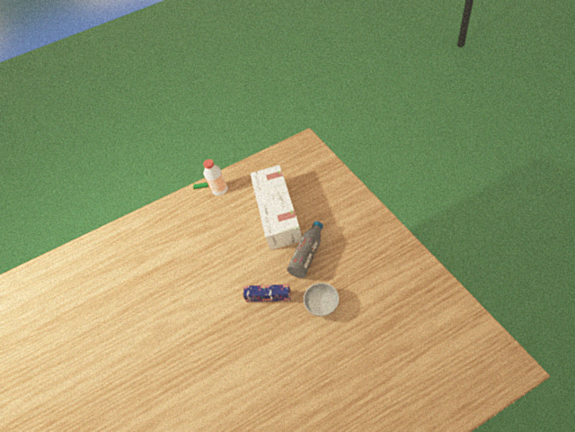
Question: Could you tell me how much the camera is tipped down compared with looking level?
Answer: Approximately 50°

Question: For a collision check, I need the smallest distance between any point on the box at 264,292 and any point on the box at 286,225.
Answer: Approximately 13.0 centimeters

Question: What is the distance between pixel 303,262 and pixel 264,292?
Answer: Approximately 12.6 centimeters

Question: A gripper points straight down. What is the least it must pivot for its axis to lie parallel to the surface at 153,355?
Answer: Approximately 90°

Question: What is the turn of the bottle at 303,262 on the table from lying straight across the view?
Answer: Approximately 66°

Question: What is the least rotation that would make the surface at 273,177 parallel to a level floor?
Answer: Approximately 0°

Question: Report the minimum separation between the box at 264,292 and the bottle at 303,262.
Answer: Approximately 4.0 centimeters

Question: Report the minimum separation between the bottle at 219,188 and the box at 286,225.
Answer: Approximately 9.6 centimeters

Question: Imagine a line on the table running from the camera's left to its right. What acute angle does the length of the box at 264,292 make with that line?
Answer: Approximately 3°

